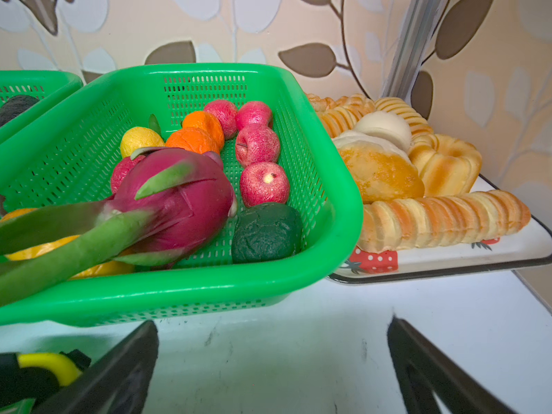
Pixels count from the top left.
**From where this photo was taken, how far away is the fruit basket at [338, 230]? Reply in plain English.**
The fruit basket at [338, 230] has a depth from the camera of 0.133 metres.

**For the log: distance between the fruit basket at [338, 230] and the bread tray at [521, 250]? Reply in plain English.**
The fruit basket at [338, 230] and the bread tray at [521, 250] sit about 0.233 metres from each other.

**Of the bread tray at [521, 250] and point [171, 258], which one is farther from the camera? Reply in plain English.**
Of point [171, 258] and the bread tray at [521, 250], the more distant from the viewpoint is the bread tray at [521, 250].

**How much distance separates the camera from point [345, 350]? Reply in plain English.**
The distance from the camera to point [345, 350] is 0.176 metres.

**I need the depth offset of point [345, 106] relative to point [484, 196], please. Reply in plain English.**
The depth of point [345, 106] exceeds that of point [484, 196] by 0.121 metres.

**Which is nearest the camera out of point [317, 36] and point [37, 115]? Reply in plain English.**
The nearer to the camera, of point [317, 36] and point [37, 115], is point [37, 115].

**Need depth of point [454, 280] from the camera. Reply in plain English.**
The camera sees point [454, 280] at a depth of 0.219 metres.

**I want to know how far point [345, 350] is from point [317, 36]. Reply in plain English.**
The straight-line distance between point [345, 350] and point [317, 36] is 0.444 metres.

